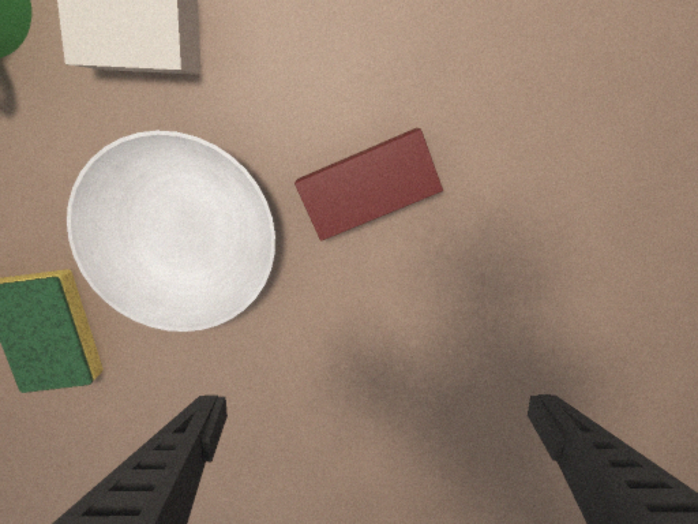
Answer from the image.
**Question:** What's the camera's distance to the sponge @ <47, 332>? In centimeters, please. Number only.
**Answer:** 42.9

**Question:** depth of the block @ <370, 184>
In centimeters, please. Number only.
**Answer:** 38.9

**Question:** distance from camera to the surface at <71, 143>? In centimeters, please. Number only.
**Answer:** 40.5

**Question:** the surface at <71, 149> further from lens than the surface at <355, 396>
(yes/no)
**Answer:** no

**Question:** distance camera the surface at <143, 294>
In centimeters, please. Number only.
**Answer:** 42.5

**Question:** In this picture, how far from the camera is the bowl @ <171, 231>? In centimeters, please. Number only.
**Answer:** 42.4

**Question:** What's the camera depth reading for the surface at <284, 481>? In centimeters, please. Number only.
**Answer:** 51.1

